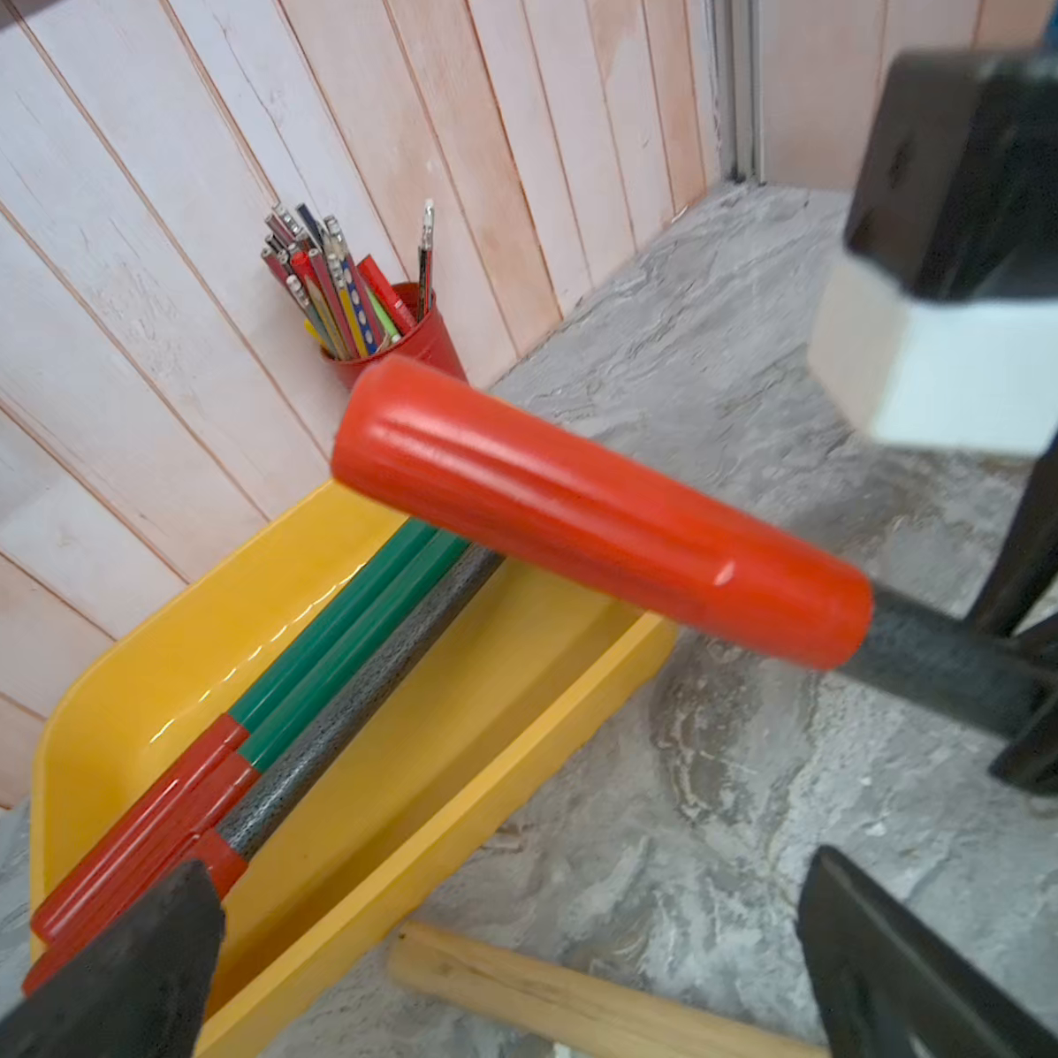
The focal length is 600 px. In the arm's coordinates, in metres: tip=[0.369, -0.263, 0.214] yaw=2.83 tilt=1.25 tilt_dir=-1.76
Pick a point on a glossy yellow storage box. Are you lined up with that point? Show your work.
Glossy yellow storage box: pixel (214, 640)
Spot straight below the gripper: (671, 1023)
Gap right in the picture ≈ -0.266 m
Gap up in the picture ≈ 0.201 m
Picture right, in the arm's axes = (cos(yaw), sin(yaw)) = (cos(2.83), sin(2.83)) = (-0.952, 0.307)
Picture up, in the arm's axes = (-sin(yaw), cos(yaw)) = (-0.307, -0.952)
Move = gap right × picture right + gap up × picture up = -0.266 × (-0.952, 0.307) + 0.201 × (-0.307, -0.952) = (0.192, -0.273) m
Target = tip + move = (0.369, -0.263) + (0.192, -0.273) = (0.561, -0.536) m
Length of the move = √(0.192² + (-0.273)²) = 0.334 m
Lined up (within 0.02 m)? 0.334 ≥ 0.02, so no
